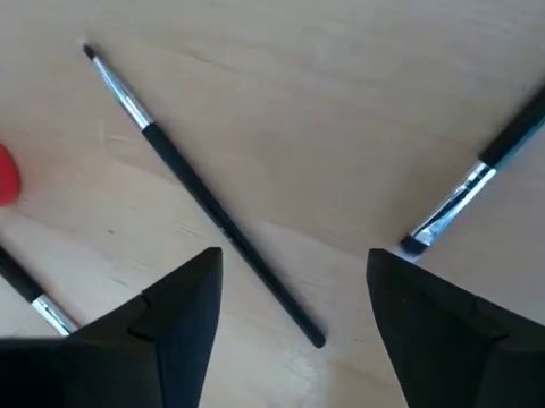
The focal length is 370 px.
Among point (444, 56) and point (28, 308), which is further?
point (28, 308)

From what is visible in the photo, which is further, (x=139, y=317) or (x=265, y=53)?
(x=265, y=53)

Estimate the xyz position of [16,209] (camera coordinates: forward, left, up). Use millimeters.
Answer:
(171, 121, -2)

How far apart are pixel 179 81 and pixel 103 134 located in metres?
0.041

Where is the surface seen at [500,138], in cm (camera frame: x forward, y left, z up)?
(10.3, -6.3, 1.8)

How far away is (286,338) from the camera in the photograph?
0.494 feet

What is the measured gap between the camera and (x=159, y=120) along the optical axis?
132mm

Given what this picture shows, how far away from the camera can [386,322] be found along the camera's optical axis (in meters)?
0.094

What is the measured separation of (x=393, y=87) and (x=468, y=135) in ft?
0.083

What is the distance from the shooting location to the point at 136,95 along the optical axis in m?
0.131

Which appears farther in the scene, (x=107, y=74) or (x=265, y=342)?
(x=265, y=342)

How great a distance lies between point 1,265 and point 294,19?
0.179 meters

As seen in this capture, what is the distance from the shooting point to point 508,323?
0.213ft

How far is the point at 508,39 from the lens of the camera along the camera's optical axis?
0.312 ft

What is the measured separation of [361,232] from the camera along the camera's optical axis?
125mm

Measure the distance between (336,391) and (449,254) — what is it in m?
0.076

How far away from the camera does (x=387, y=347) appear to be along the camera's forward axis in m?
0.094
